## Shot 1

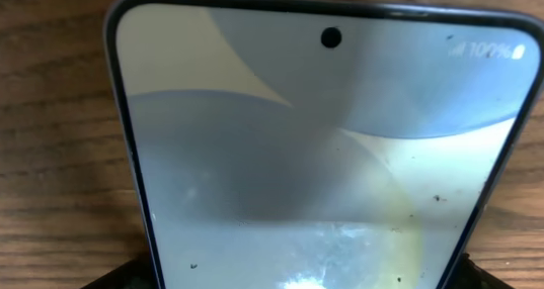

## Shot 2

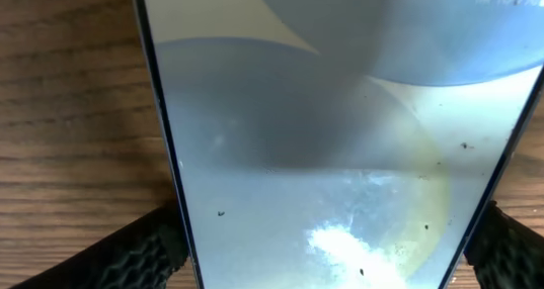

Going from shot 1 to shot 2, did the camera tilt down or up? down
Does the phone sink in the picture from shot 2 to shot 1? yes
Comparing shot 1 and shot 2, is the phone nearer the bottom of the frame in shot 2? no
